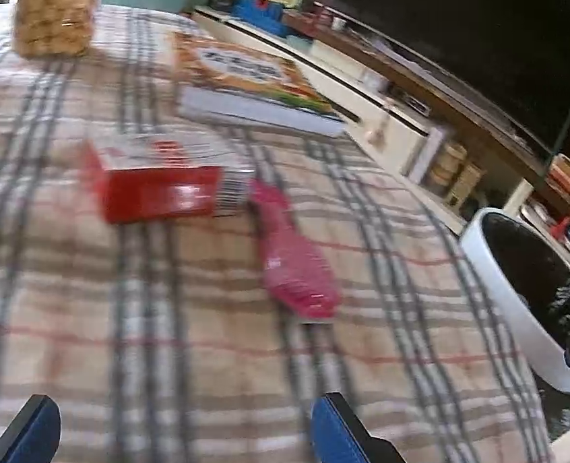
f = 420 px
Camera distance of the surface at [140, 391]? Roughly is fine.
15 cm.
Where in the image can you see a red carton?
[162, 178]
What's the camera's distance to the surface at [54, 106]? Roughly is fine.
28 cm.
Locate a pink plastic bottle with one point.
[294, 259]
